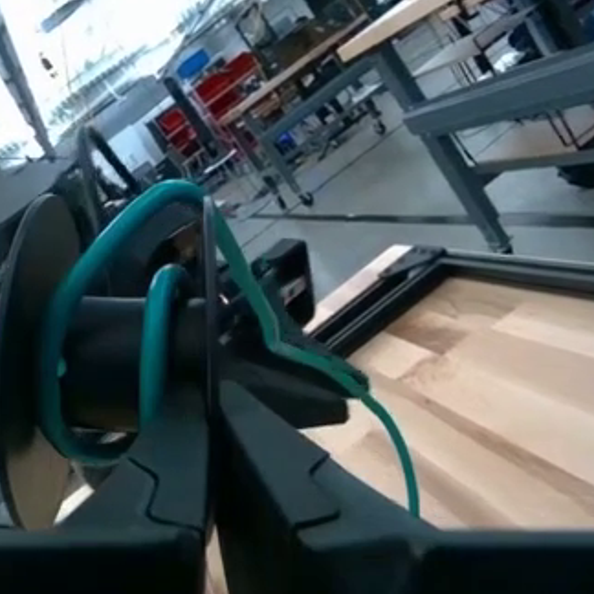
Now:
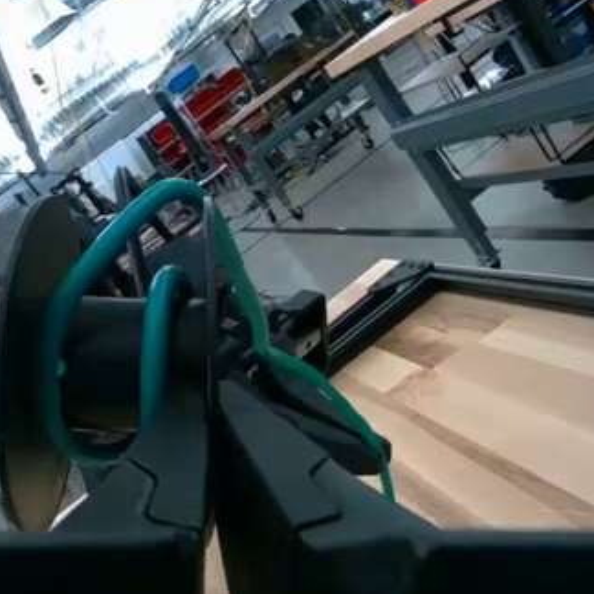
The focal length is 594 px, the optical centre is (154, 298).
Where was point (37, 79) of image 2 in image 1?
[46, 64]
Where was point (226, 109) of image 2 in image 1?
[236, 93]
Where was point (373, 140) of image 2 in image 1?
[385, 125]
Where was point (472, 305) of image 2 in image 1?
[483, 291]
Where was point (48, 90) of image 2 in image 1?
[57, 75]
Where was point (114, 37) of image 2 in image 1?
[122, 21]
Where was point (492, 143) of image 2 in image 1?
[506, 128]
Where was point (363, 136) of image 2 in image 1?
[375, 121]
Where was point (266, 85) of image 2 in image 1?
[277, 69]
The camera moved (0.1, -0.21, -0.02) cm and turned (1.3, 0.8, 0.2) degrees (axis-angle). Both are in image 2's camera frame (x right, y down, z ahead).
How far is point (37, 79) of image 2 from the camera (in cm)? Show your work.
In image 1: (46, 64)
Lens distortion: small
Without the rotation = (46, 64) rotated by (-1.3, -0.8, -0.2) degrees = (38, 79)
Disparity in x = 38 - 37 = 1 px, too small to triangulate
Depth ≈ 502.4 cm
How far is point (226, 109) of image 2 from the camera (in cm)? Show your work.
In image 1: (236, 93)
Lens distortion: small
Without the rotation = (236, 93) rotated by (-1.3, -0.8, -0.2) degrees = (226, 108)
Disparity in y = 108 - 109 = -1 px, too small to triangulate
Depth ≈ 501.5 cm
